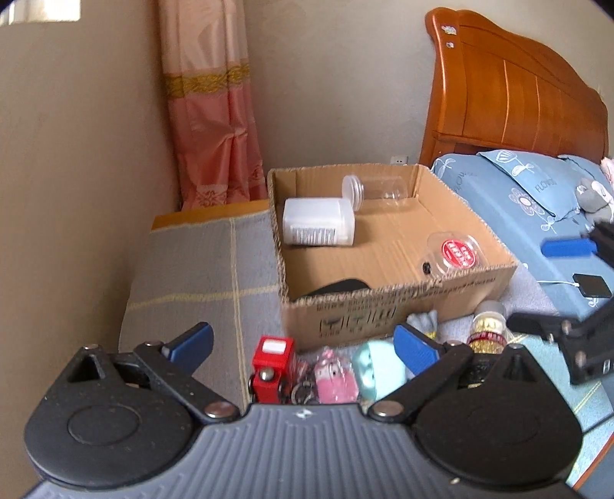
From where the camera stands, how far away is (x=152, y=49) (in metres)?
0.463

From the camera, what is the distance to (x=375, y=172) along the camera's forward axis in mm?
417

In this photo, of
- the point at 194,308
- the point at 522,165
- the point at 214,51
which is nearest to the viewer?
the point at 194,308

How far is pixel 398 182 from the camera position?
43.7cm

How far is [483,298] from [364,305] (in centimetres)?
15.2

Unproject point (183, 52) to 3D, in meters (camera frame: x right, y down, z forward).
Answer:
(-0.274, -0.465, 0.480)

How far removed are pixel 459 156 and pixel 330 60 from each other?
597 millimetres

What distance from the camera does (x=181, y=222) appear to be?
41.2 centimetres

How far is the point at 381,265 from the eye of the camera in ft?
1.071

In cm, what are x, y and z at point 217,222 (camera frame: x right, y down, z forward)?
(-12.8, -5.3, 40.9)

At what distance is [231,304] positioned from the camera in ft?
0.991

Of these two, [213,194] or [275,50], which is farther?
[275,50]

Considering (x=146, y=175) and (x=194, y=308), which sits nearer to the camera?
(x=194, y=308)

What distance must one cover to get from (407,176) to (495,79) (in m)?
0.912

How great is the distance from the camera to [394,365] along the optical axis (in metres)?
0.229

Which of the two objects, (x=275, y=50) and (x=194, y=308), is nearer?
(x=194, y=308)

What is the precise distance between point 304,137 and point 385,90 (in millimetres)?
378

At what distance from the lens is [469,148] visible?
0.940m

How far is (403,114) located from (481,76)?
381 millimetres

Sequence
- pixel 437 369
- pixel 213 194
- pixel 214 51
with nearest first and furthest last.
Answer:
pixel 437 369, pixel 214 51, pixel 213 194

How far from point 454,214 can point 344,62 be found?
2.683 ft

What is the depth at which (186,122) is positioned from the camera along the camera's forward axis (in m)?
0.617

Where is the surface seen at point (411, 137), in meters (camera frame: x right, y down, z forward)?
(0.460, -0.519, 1.089)
